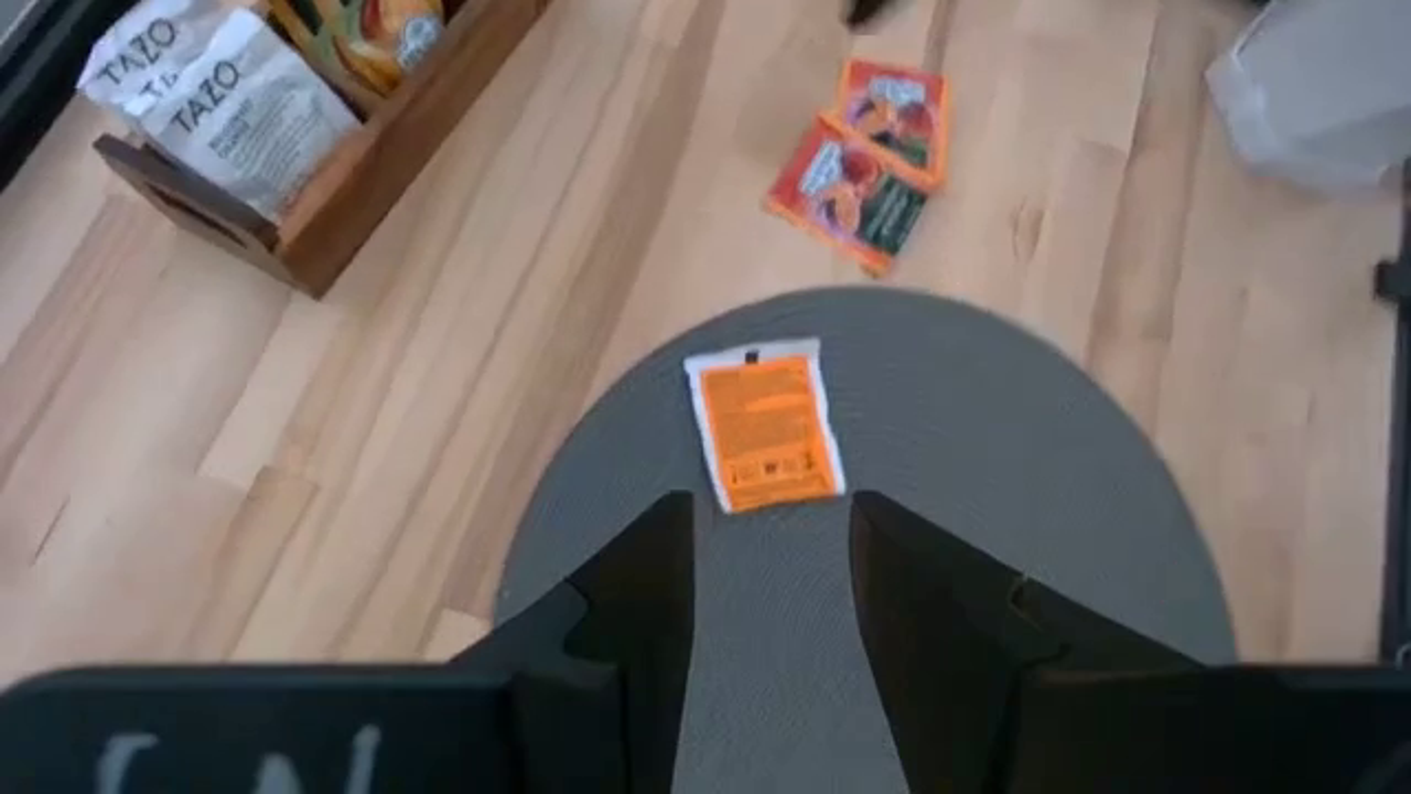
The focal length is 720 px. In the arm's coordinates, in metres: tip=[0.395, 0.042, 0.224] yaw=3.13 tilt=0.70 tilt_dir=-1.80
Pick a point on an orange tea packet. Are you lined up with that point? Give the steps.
Orange tea packet: pixel (757, 384)
Going straight down, the gripper lands at: (648, 607)
Gap right in the image ≈ 0.049 m
Gap up in the image ≈ 0.105 m
Image right, in the arm's axes = (cos(yaw), sin(yaw)) = (cos(3.13), sin(3.13)) = (-1.000, 0.012)
Image up, in the arm's axes = (-sin(yaw), cos(yaw)) = (-0.012, -1.000)
Move = gap right × image right + gap up × image up = 0.049 × (-1.000, 0.012) + 0.105 × (-0.012, -1.000) = (-0.050, -0.104) m
New position = tip + move = (0.395, 0.042) + (-0.050, -0.104) = (0.345, -0.062) m
Length of the move = √((-0.050)² + (-0.104)²) = 0.115 m
Lined up (within 0.02 m)? 0.115 ≥ 0.02, so no
